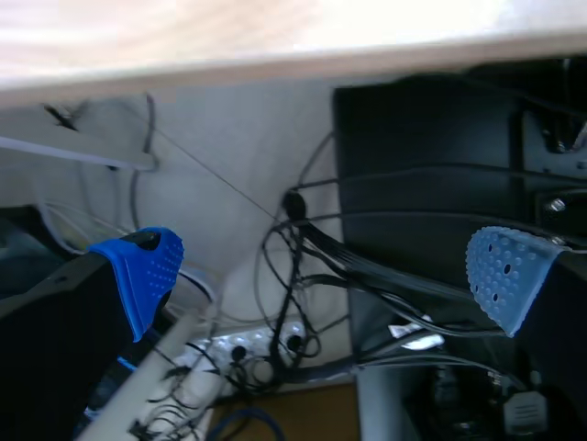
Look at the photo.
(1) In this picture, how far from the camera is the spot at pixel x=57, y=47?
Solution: 8.3 cm.
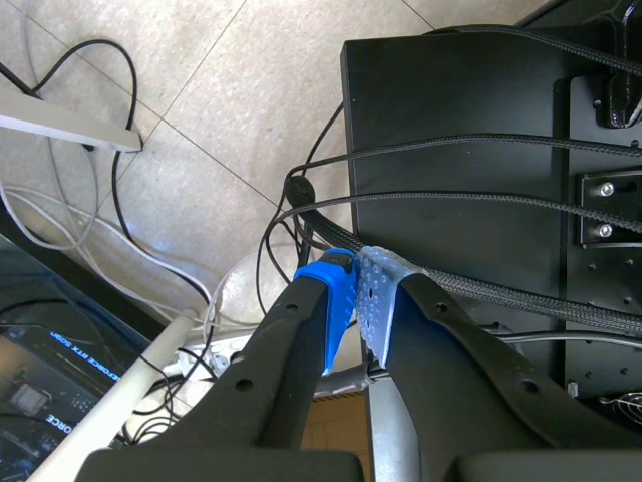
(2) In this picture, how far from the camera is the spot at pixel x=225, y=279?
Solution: 80.2 cm.
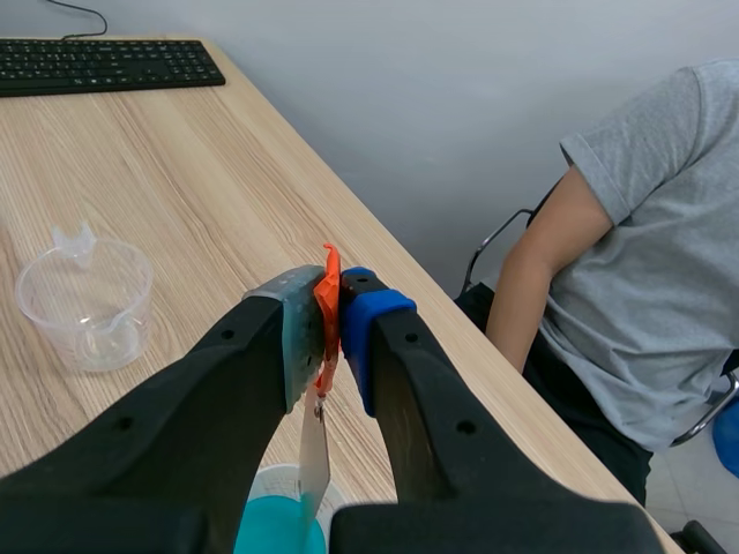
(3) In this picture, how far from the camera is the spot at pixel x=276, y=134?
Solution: 68.9 cm.
